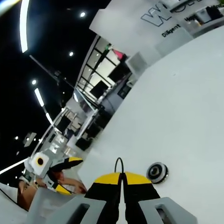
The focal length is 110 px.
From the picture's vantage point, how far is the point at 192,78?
0.914 feet

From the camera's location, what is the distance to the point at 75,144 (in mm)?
3750

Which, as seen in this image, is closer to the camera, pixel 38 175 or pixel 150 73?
pixel 38 175

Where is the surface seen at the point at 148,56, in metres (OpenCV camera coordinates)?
(0.790, -1.271, 2.082)

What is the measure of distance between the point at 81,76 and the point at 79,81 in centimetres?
48.6

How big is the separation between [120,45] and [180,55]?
2.076 meters

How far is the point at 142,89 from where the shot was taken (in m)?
0.662

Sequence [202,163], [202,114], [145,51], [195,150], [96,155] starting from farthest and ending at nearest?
[145,51] → [96,155] → [202,114] → [195,150] → [202,163]

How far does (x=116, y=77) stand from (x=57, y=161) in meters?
3.542

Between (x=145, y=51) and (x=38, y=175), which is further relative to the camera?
(x=145, y=51)

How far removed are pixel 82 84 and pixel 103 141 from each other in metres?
5.198

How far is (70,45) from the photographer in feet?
8.917

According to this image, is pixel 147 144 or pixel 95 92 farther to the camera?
pixel 95 92

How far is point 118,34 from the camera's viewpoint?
78.80 inches

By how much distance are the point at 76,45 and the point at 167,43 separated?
3.105 metres

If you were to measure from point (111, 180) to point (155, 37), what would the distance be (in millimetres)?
2575

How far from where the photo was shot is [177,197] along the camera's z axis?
0.101 meters

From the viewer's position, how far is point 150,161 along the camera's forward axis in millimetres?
211

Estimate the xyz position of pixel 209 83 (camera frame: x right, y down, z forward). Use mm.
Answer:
(269, -90, 195)

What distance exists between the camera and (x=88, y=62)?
13.317ft

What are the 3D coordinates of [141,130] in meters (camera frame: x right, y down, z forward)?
(0.097, 0.062, 0.337)

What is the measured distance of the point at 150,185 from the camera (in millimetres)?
66

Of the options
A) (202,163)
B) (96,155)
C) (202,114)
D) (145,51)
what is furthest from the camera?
(145,51)
